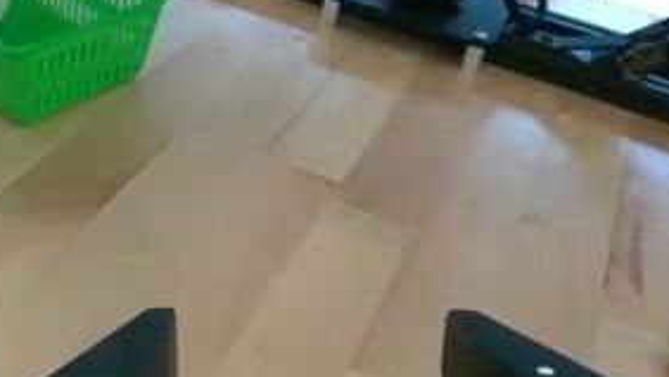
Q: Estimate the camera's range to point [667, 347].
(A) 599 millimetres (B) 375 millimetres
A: B
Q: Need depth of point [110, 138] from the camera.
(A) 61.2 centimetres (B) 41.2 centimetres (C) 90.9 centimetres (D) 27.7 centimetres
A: B
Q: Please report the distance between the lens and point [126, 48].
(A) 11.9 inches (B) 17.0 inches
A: B
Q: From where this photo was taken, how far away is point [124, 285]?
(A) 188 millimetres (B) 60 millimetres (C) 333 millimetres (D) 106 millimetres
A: C
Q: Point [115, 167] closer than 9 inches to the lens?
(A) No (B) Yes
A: A
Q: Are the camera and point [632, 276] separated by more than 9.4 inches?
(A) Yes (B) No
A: A
